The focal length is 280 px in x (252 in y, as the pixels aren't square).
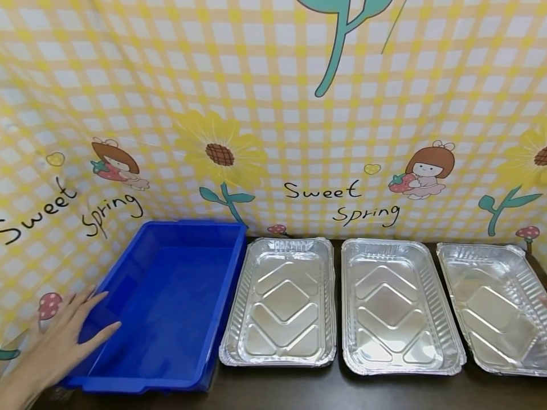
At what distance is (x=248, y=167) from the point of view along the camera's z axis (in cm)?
55.1

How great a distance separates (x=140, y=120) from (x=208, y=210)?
0.255 m

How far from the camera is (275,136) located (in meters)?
0.476

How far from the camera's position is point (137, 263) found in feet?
2.212

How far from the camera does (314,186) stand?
562mm

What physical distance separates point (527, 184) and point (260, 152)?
1.826ft

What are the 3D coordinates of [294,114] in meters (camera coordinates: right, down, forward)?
(0.033, -0.159, 0.436)

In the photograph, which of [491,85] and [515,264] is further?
[515,264]

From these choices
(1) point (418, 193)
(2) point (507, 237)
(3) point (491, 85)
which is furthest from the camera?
(2) point (507, 237)

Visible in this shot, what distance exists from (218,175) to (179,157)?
0.279 feet

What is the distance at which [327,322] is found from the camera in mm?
535

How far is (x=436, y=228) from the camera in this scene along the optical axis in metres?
0.643

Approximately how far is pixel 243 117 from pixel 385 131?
238 mm

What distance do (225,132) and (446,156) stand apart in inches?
16.06

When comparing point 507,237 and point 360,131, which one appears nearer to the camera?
point 360,131

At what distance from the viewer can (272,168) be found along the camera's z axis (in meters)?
0.534

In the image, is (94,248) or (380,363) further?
(94,248)

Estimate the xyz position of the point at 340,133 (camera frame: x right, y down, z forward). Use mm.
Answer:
(113, -136, 460)

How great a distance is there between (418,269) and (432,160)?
0.301 meters

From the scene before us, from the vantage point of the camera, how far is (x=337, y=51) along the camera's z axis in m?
0.361

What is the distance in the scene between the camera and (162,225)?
2.311 ft

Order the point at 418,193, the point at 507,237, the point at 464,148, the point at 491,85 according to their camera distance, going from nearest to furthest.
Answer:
the point at 491,85 → the point at 464,148 → the point at 418,193 → the point at 507,237

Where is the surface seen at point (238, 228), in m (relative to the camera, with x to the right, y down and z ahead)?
(-0.080, 0.060, 0.671)
